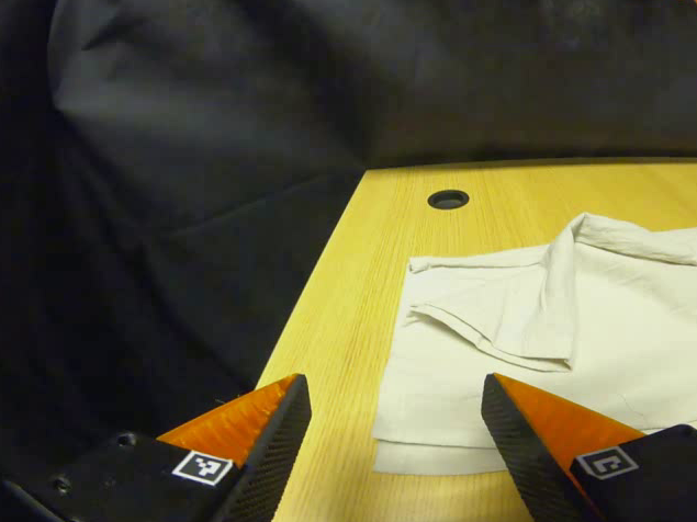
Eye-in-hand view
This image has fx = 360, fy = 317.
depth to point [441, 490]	5.6 in
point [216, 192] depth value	20.2 in
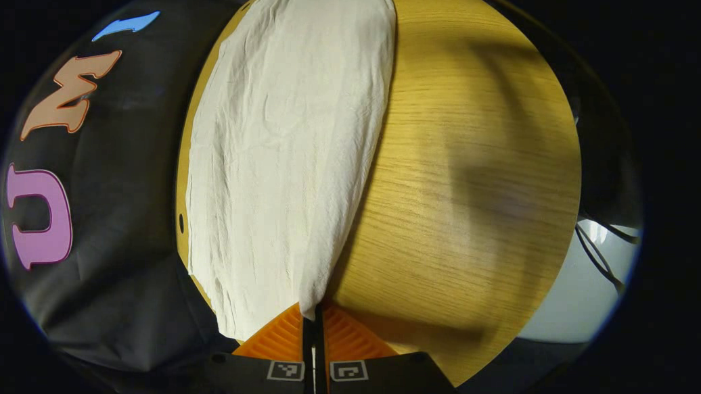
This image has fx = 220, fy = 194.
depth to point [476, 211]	3.2 in
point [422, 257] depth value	3.8 in
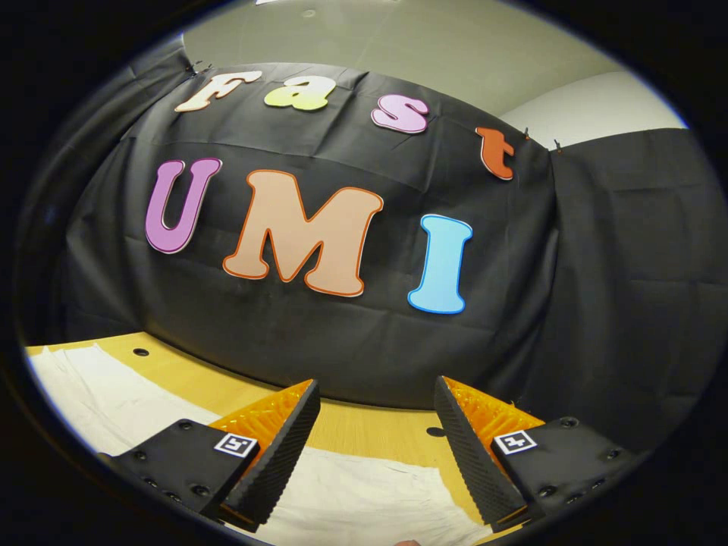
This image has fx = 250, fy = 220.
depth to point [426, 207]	25.4 in
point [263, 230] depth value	21.7 in
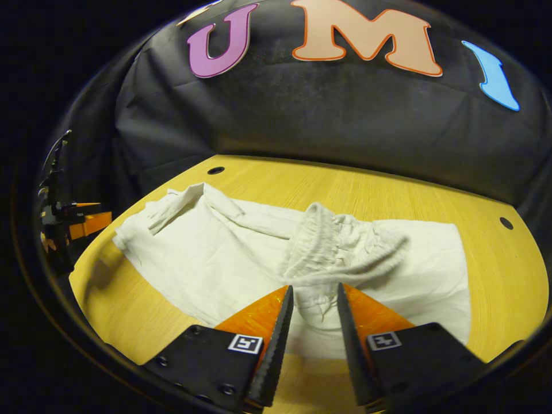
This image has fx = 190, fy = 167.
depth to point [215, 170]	23.6 in
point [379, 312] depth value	3.1 in
